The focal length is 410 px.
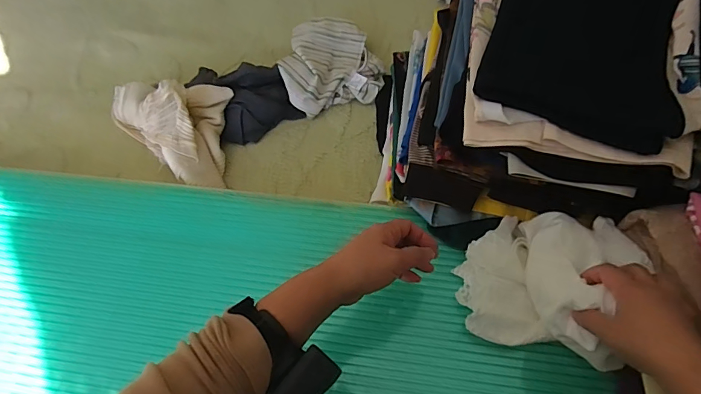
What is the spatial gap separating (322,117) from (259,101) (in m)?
0.116

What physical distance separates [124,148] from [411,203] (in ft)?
1.938

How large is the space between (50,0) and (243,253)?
75.7 cm

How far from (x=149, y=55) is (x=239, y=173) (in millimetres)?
378

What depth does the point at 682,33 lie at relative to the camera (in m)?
0.441

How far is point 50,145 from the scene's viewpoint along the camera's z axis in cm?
78.1

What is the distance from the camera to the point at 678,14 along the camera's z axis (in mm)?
445

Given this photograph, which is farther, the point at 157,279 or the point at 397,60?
the point at 397,60

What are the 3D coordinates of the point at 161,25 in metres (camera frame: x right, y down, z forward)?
(-0.413, -0.377, 0.896)

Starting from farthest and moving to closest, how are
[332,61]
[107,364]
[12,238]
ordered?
[332,61] > [12,238] > [107,364]

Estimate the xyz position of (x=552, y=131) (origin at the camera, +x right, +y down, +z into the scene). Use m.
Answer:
(0.215, -0.071, 0.434)

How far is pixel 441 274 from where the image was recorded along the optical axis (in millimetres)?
539

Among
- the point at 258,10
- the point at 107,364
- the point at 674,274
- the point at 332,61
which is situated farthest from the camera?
the point at 258,10

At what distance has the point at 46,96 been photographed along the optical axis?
0.804m

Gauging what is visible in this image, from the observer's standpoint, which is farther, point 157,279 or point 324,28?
point 324,28

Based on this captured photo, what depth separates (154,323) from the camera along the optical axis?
0.565 metres

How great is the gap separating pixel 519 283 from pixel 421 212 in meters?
0.152

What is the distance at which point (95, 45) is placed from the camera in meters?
0.854

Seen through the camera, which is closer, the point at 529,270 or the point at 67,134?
the point at 529,270

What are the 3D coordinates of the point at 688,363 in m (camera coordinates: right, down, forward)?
(0.260, 0.128, 0.319)

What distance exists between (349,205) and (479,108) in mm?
247

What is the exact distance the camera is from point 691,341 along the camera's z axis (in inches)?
12.85

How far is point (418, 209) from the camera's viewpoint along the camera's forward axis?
56.4cm
